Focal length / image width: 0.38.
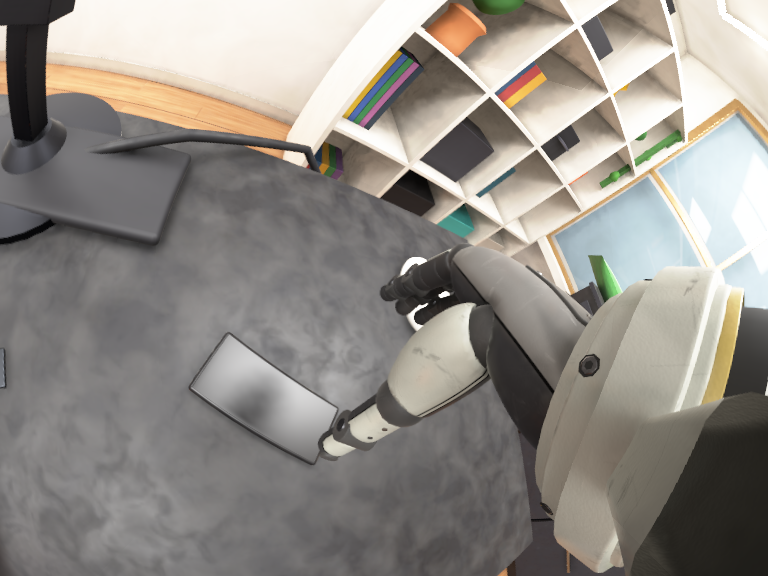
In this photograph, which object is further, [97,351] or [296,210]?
[296,210]

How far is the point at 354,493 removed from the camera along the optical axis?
25.4 centimetres

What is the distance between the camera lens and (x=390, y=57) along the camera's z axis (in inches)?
29.52

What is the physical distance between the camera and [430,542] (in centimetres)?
26.8

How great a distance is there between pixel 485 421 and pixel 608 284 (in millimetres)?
1329

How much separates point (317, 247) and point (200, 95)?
5.773 ft

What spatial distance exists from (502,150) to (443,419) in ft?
4.49

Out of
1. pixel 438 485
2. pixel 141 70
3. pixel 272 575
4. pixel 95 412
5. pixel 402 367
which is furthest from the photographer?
pixel 141 70

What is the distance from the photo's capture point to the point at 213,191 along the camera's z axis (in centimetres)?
30.4

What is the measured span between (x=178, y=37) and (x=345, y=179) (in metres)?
1.40

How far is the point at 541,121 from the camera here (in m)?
1.11

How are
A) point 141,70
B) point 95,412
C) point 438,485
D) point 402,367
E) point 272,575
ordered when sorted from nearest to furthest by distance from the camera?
1. point 402,367
2. point 95,412
3. point 272,575
4. point 438,485
5. point 141,70

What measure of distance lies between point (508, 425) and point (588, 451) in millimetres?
538

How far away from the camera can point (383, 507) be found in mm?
263

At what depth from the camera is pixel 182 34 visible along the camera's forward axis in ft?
2.91

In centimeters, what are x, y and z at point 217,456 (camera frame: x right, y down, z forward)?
(-14.4, 14.6, 19.5)

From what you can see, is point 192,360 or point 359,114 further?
point 359,114

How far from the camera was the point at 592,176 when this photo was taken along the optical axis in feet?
5.12

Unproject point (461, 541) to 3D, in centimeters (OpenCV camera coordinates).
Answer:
(10.9, 35.7, 29.2)

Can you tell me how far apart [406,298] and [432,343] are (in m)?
0.09

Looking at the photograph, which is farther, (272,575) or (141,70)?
(141,70)

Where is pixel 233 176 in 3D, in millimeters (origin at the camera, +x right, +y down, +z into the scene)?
(-199, -148, 333)

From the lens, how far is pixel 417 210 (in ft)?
5.23
